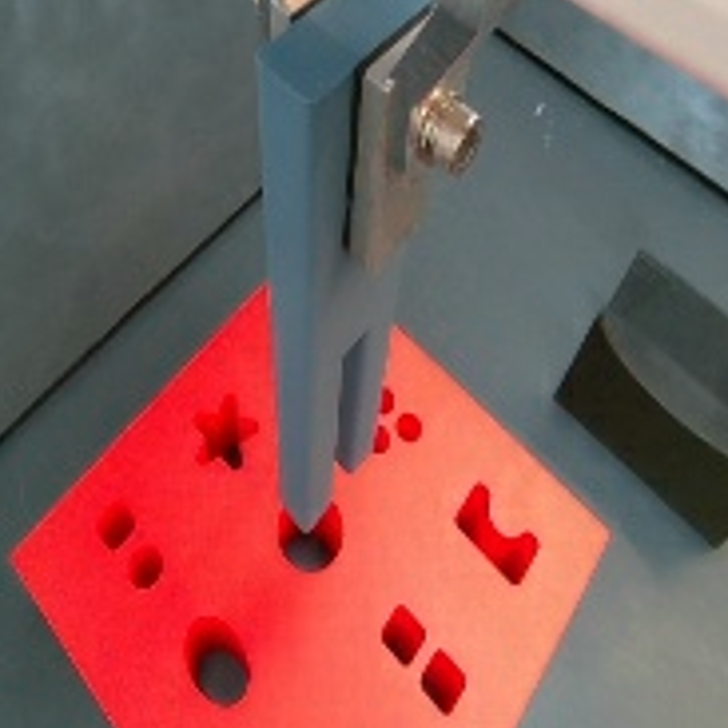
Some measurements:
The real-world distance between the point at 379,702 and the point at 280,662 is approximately five centimetres.
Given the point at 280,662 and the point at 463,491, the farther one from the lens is the point at 463,491.
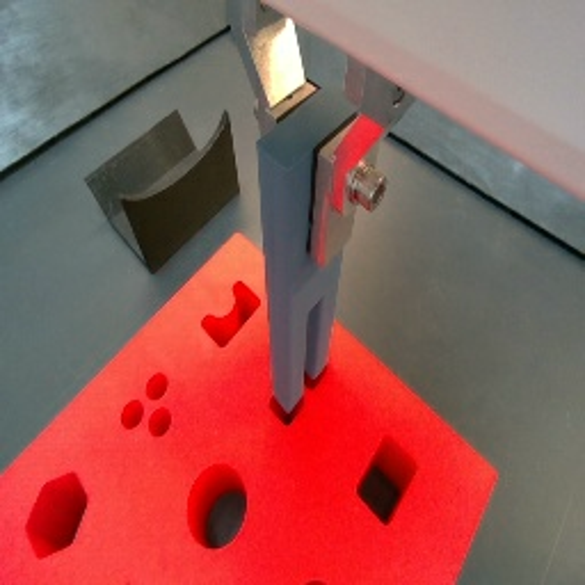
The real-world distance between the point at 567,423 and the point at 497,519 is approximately nine centimetres.
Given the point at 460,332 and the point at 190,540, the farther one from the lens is the point at 460,332.
